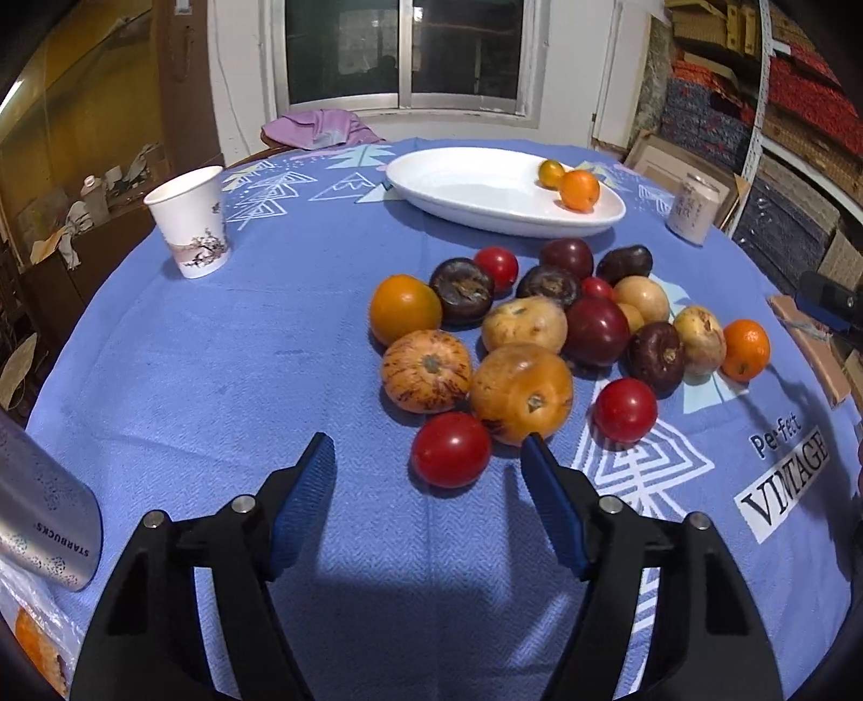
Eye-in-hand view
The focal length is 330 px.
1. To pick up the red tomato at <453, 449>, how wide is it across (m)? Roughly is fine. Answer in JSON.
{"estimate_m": 0.03}
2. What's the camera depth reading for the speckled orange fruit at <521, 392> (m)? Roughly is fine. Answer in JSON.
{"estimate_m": 0.12}
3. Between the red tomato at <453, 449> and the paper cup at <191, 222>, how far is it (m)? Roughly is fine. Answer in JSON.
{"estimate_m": 0.25}
